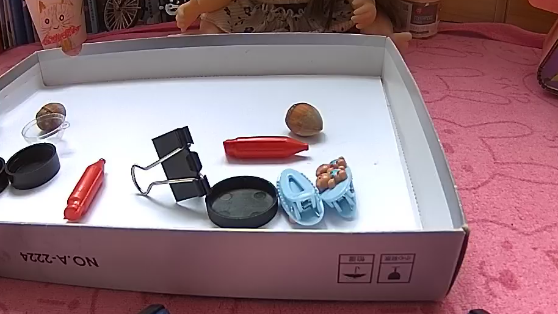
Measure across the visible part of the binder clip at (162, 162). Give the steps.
True span ~ 3.2 cm
Opposite edges: (154, 138), (177, 201)
Span in the image = sqrt((177 - 154)**2 + (201 - 138)**2) = 67 px
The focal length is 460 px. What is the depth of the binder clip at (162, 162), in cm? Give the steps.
Depth = focal length * true span / span in the image = 460 * 3.2 / 67 = 22.0 cm
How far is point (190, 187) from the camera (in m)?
0.206
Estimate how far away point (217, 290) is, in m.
0.163
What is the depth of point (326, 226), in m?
0.202
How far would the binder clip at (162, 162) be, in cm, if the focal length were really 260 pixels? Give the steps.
Depth = focal length * true span / span in the image = 260 * 3.2 / 67 = 12.4 cm
